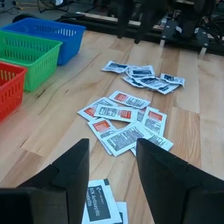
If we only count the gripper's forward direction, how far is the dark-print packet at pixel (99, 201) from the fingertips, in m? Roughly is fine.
0.06m

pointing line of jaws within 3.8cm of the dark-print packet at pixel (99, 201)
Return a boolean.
False

